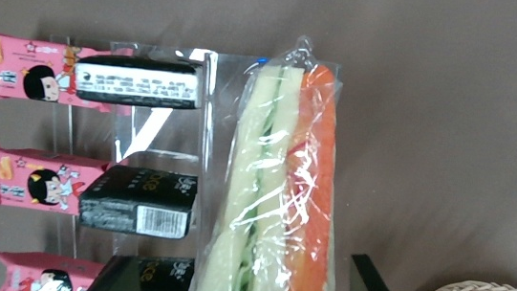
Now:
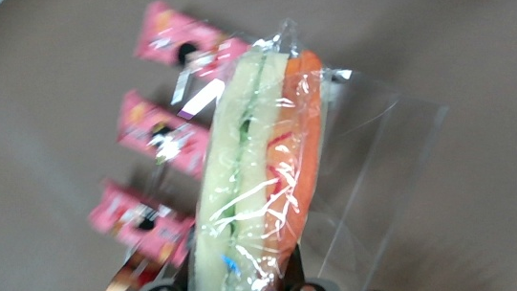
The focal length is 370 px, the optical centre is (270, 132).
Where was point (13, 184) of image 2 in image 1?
out of view
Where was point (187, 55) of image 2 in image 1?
[44, 81]
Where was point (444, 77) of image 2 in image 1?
[359, 25]
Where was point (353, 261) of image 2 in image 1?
hidden
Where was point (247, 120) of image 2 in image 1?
moved
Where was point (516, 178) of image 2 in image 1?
[469, 118]
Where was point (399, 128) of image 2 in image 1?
hidden
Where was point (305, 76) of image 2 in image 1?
moved
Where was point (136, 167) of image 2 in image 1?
[46, 220]
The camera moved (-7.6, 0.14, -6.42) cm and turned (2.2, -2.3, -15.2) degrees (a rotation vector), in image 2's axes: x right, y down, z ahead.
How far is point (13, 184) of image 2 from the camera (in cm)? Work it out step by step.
Match in image 1: out of view, so can't triangulate
Depth by eye ≈ 49.4 cm
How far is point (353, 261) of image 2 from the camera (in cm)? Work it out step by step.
Match in image 1: hidden, so can't triangulate
Depth by eye ≈ 45.9 cm
